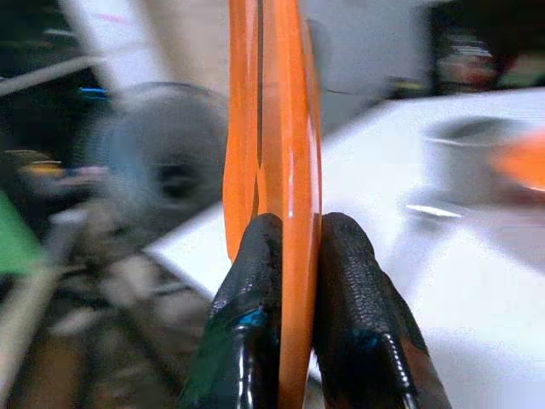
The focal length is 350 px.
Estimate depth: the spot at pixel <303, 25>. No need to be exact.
Around 7 cm.
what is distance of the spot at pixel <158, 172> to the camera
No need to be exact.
I'd say 89 cm.
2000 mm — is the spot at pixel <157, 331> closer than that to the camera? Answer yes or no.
Yes
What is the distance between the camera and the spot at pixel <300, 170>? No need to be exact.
I'd estimate 6 cm.
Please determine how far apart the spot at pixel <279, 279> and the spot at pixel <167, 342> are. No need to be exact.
Somewhere around 99 cm.
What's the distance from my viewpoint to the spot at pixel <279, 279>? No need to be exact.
It's 7 cm away.
